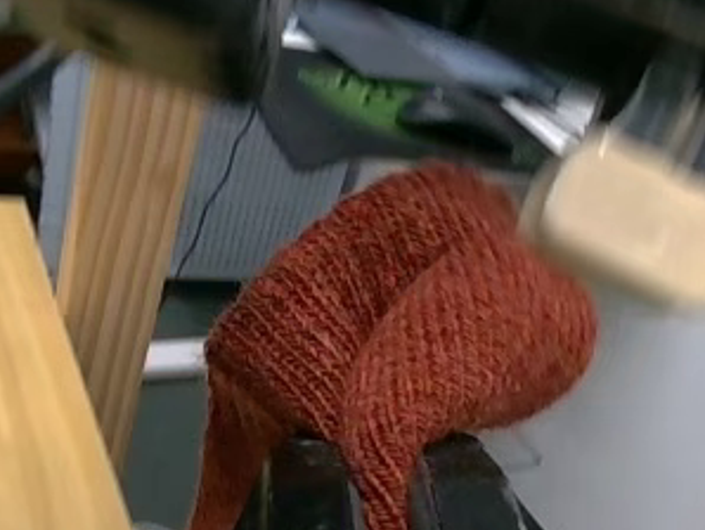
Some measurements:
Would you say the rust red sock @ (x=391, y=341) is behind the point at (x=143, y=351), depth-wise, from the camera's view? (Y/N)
N
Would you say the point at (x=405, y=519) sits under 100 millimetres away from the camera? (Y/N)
Y
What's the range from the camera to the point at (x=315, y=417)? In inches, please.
3.6
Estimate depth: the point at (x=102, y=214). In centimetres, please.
43.6
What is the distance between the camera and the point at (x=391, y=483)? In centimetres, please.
8.0
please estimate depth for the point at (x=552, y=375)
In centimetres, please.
10.0
